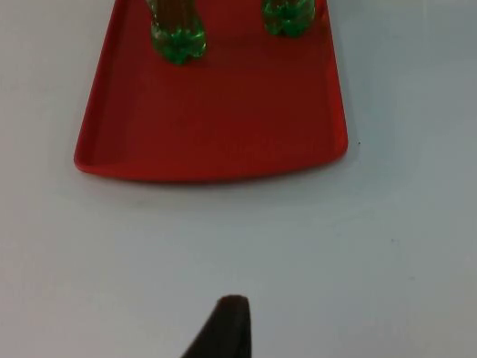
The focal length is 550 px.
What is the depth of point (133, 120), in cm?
55.9
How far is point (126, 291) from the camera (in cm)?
43.7
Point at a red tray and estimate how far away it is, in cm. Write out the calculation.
Pixel: (251, 110)
Endpoints: (95, 78), (333, 51)
Size in pixels = √((333 - 95)² + (78 - 51)²) = 240 px
Physical size ≈ 25.7 cm
Depth = focal length · physical size / size in pixels = 550 · 25.7 / 240 = 58.9 cm
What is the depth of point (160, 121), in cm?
55.6
